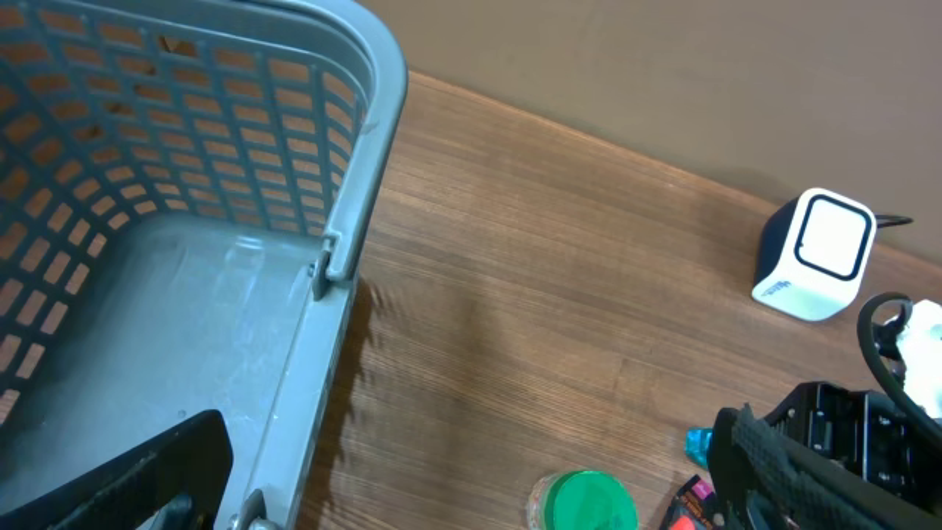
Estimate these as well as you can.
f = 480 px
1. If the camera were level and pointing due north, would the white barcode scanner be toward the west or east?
east
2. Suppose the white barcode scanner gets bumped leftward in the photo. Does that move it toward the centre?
yes
